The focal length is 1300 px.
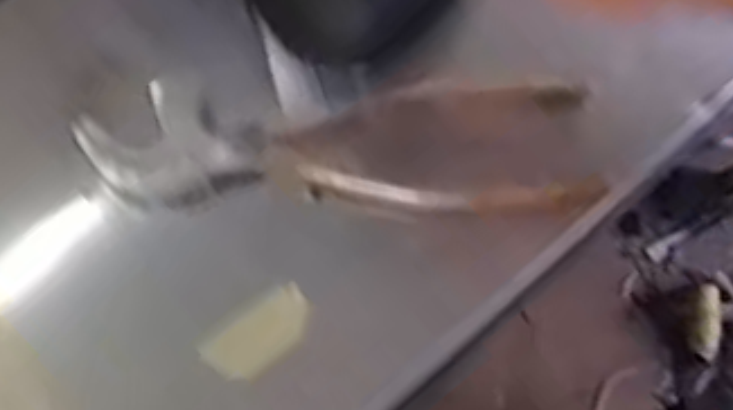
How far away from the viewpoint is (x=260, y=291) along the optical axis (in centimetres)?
48.3

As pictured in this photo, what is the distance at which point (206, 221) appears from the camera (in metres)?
0.49

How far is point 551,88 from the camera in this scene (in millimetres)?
505

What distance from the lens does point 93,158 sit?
489mm

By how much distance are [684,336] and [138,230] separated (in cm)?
76.1

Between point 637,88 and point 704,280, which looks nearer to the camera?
point 637,88

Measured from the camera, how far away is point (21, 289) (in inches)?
18.76

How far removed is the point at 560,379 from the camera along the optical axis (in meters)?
1.13

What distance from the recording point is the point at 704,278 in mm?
1162

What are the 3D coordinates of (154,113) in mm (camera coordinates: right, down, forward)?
(-79, -34, 491)

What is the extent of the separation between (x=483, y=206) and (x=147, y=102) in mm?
133

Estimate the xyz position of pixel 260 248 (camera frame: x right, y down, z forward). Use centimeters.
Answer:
(-4.0, 1.7, 49.8)

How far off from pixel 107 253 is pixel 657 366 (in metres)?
0.75

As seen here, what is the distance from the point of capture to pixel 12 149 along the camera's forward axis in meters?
0.50

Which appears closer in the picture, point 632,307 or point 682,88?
point 682,88

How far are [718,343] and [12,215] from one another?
79.7 cm

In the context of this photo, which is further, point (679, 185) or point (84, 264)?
point (679, 185)

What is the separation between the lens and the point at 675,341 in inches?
44.89

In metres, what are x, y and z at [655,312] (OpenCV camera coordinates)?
(0.258, 0.096, 1.148)

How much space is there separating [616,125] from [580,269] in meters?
0.64

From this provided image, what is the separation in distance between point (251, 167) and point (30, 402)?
0.12 metres
